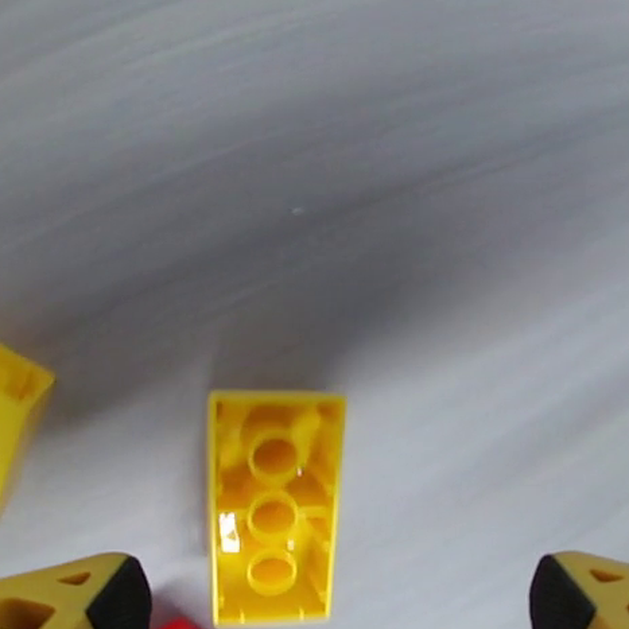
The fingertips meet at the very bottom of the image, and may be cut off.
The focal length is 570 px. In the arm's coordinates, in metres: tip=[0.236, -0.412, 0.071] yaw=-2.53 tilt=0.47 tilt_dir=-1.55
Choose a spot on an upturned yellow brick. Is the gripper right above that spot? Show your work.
Upturned yellow brick: pixel (275, 505)
Where the gripper would land: (284, 516)
Error right in the picture ≈ -0.002 m
Error up in the picture ≈ 0.003 m
Picture right, in the arm's axes = (cos(yaw), sin(yaw)) = (cos(-2.53), sin(-2.53)) = (-0.819, -0.574)
Picture up, in the arm's axes = (-sin(yaw), cos(yaw)) = (0.574, -0.819)
Move = error right × picture right + error up × picture up = -0.002 × (-0.819, -0.574) + 0.003 × (0.574, -0.819) = (0.003, -0.001) m
Goal = tip + move = (0.236, -0.412) + (0.003, -0.001) = (0.239, -0.413) m
Distance to move = √(0.003² + (-0.001)²) = 0.003 m
Lined up (within 0.02 m)? 0.003 < 0.02, so yes
